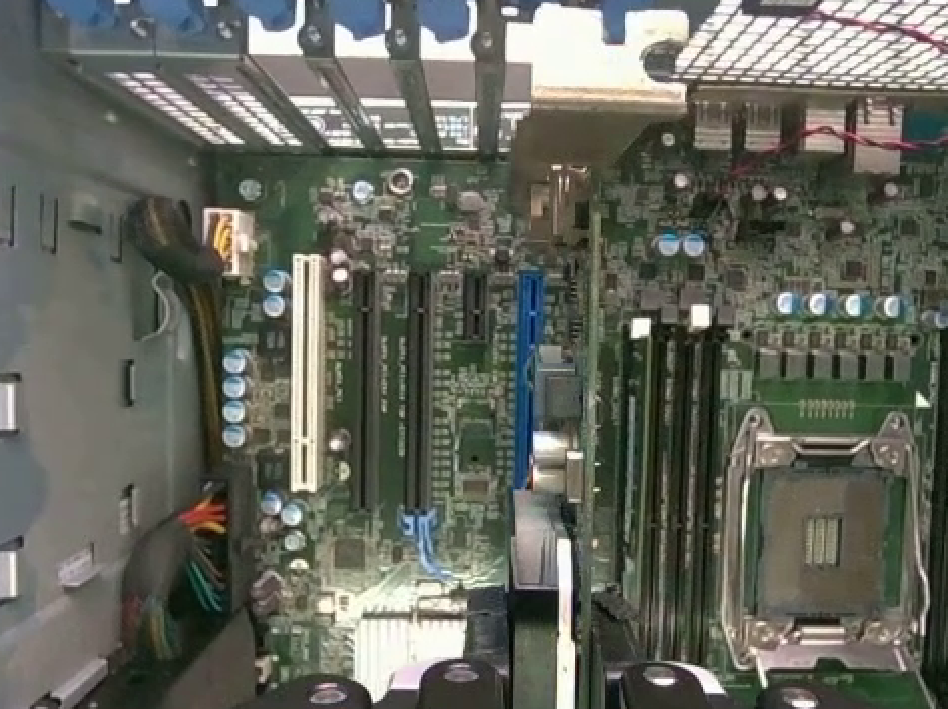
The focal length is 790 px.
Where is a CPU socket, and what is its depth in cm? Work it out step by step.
Position in the image: (824, 577)
Edges: (821, 659), (827, 435)
Size in the image = sqrt((827 - 821)**2 + (659 - 435)**2) = 224 px
Physical size ~ 8.6 cm
Distance from the camera = focal length * physical size / size in the image = 790 * 8.6 / 224 = 30.3 cm
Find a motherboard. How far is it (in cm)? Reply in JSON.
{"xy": [758, 327], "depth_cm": 30.1}
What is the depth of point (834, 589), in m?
0.305
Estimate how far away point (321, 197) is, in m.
0.292
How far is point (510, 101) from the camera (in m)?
0.224
